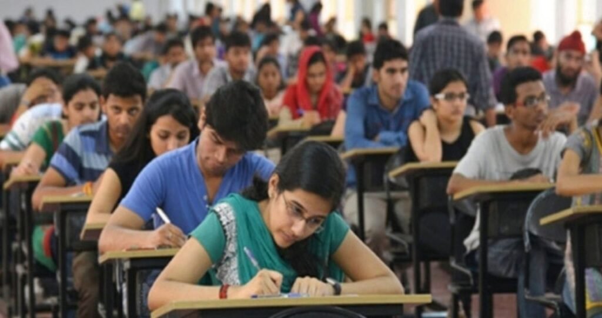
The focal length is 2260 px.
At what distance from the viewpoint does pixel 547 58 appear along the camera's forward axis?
1897 centimetres

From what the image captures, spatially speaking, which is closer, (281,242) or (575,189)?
(281,242)

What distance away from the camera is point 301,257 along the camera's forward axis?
553 cm

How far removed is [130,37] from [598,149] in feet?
91.7

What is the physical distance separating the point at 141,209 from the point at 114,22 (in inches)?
1297

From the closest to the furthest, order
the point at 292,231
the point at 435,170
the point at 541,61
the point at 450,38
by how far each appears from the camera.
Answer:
1. the point at 292,231
2. the point at 435,170
3. the point at 450,38
4. the point at 541,61

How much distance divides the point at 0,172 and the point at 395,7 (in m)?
14.9

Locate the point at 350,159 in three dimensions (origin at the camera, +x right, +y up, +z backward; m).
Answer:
(0.23, 0.00, -10.65)

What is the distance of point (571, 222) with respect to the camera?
682 centimetres

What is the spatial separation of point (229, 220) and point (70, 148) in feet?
11.4

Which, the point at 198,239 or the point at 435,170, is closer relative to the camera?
the point at 198,239

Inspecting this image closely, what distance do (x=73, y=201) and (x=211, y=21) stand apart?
22891mm

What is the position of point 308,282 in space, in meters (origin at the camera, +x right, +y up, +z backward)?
(0.02, -0.29, -5.27)

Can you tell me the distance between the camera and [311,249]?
18.3 ft

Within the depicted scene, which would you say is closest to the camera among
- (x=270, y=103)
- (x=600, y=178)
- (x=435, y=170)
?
(x=600, y=178)

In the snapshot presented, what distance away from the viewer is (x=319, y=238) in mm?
5571

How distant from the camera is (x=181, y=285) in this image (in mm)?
5354

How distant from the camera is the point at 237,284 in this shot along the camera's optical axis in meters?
5.51

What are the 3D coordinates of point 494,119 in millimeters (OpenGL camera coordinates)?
(1051, 215, -12265)

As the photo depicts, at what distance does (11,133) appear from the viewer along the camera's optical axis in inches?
448

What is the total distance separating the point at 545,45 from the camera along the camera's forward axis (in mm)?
19822

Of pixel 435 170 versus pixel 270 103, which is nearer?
pixel 435 170

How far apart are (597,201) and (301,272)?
7.00 feet
